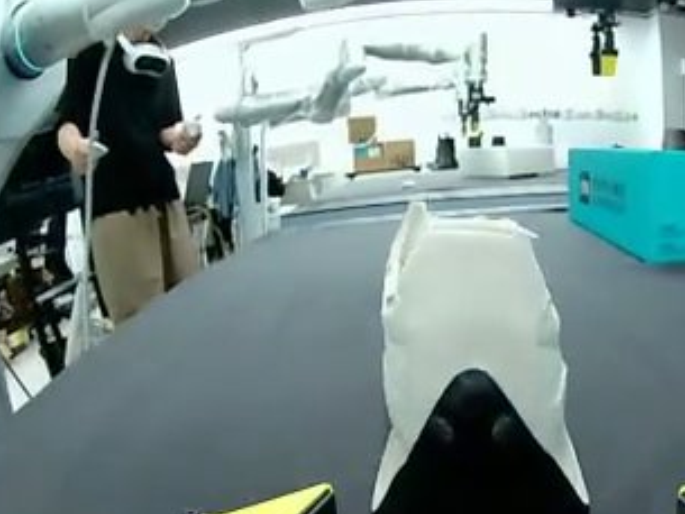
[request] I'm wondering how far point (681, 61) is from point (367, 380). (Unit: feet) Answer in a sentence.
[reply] distance from point (367, 380) to point (681, 61) is roughly 18.2 ft
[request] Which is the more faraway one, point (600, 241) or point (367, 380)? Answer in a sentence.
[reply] Out of point (600, 241) and point (367, 380), the one further from the camera is point (600, 241).
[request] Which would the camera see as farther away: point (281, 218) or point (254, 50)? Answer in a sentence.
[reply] Between point (281, 218) and point (254, 50), the object deeper in the scene is point (254, 50).
